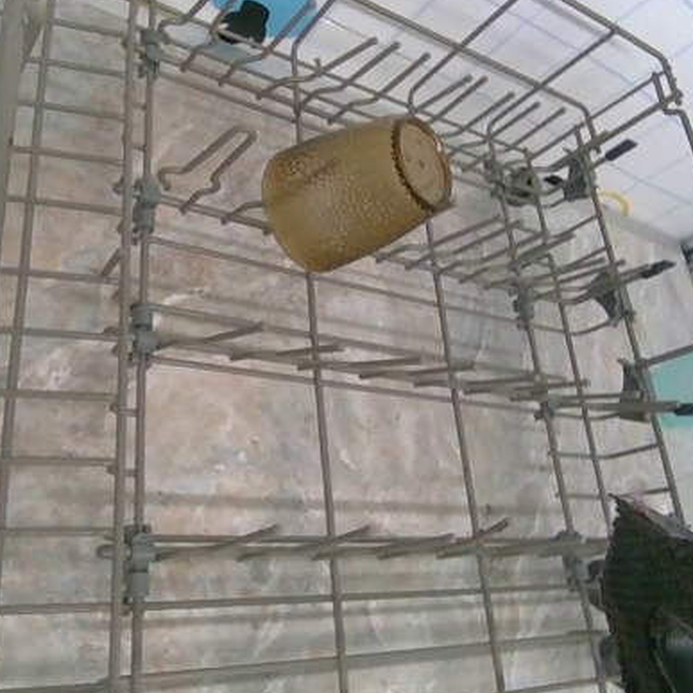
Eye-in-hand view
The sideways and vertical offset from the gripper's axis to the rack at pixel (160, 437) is 5.6 cm left and 16.4 cm down.
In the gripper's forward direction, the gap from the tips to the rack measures 23.3 cm.
